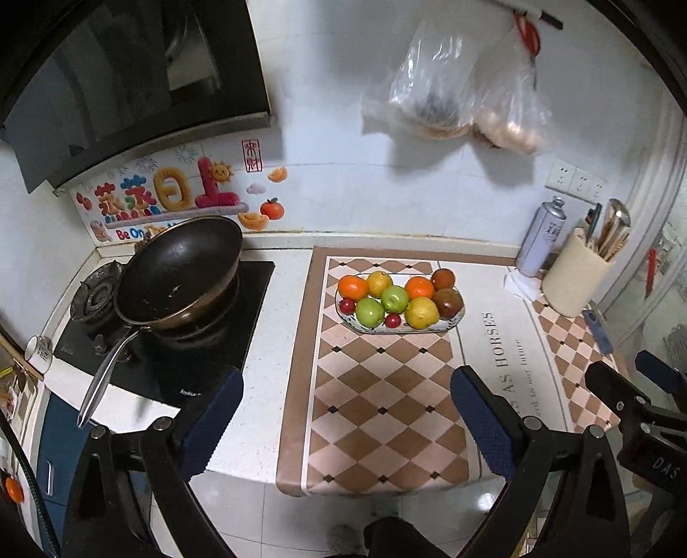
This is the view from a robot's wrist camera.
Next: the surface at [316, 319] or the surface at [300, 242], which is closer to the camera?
the surface at [316, 319]

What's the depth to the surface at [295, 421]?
0.397 meters

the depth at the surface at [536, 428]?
0.061 meters

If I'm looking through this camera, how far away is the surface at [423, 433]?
0.379 meters

